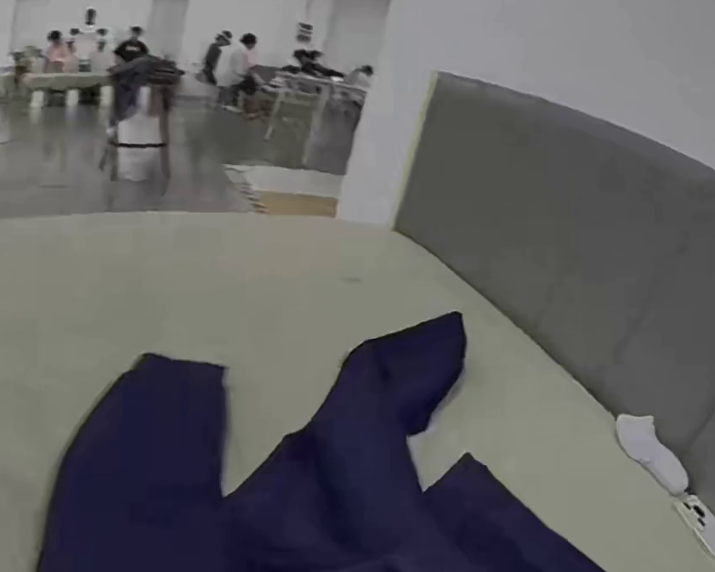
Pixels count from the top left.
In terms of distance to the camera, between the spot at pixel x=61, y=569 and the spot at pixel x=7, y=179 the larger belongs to the spot at pixel x=7, y=179.
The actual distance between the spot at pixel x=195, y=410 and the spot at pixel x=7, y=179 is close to 123.7 inches.
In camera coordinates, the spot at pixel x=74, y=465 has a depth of 12.2 inches.
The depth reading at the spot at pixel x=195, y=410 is 15.9 inches.
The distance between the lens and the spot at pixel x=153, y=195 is 103.8 inches.
